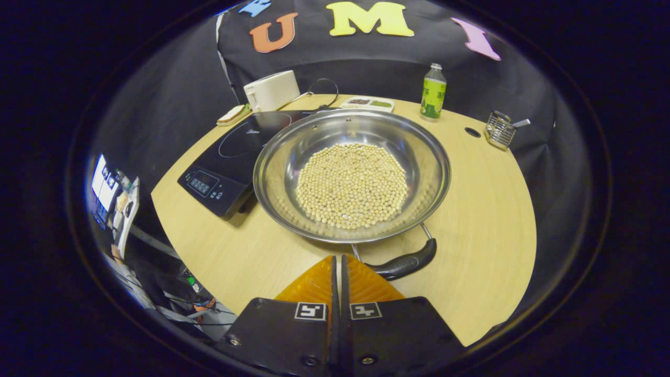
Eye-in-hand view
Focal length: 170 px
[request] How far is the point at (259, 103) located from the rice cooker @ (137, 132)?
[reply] not in view
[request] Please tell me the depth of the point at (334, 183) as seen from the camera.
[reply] 262 millimeters
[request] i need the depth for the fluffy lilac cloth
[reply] no fluffy lilac cloth in this image
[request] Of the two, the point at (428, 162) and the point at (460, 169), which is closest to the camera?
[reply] the point at (428, 162)
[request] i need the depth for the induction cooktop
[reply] 316 millimeters
